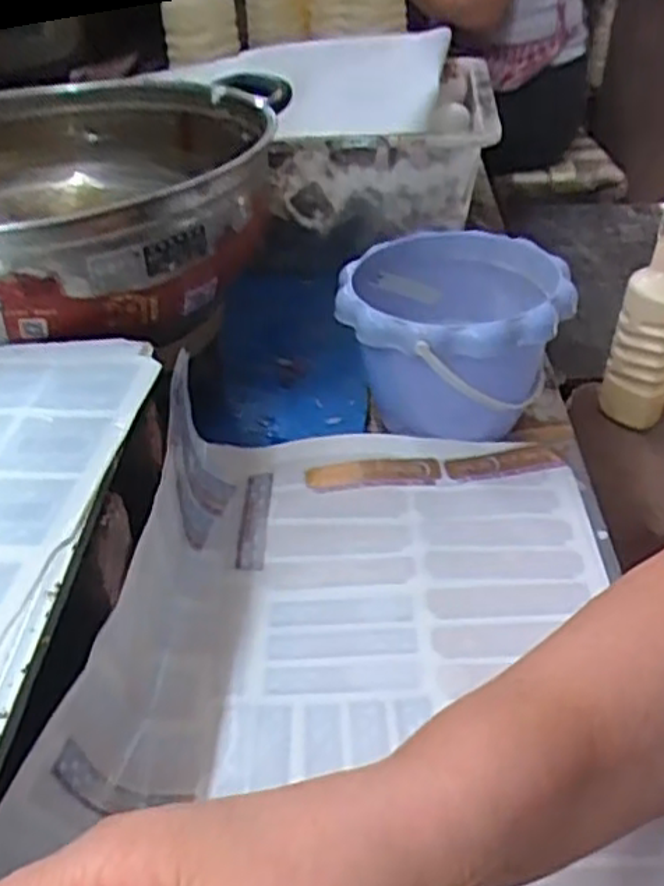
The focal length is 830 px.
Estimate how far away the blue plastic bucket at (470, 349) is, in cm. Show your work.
Edge pixels: (334, 311), (576, 311)
Actual size ~ 17.3 cm
Size in the image = 576 - 334 = 242 px
Distance = focal length * actual size / size in the image = 830 * 17.3 / 242 = 59.3 cm
